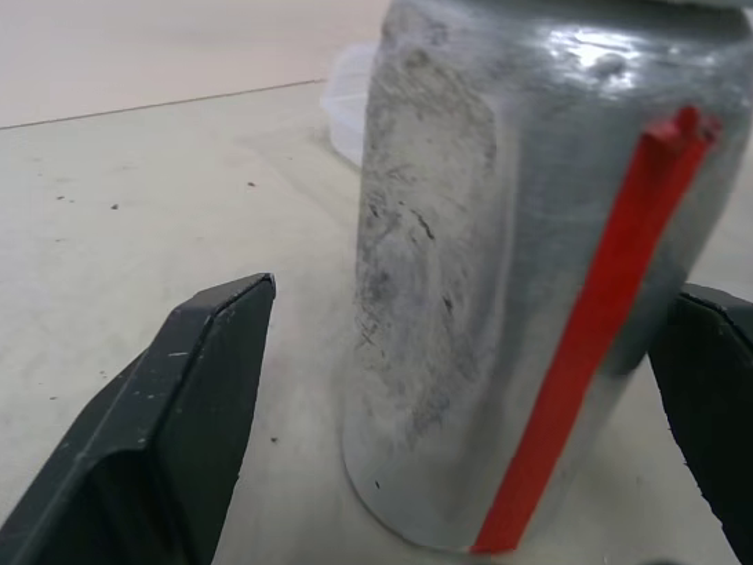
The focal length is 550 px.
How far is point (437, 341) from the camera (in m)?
0.08
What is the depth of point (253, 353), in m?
0.09
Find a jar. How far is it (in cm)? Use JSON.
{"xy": [541, 273], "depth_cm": 6.4}
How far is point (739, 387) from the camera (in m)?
0.07
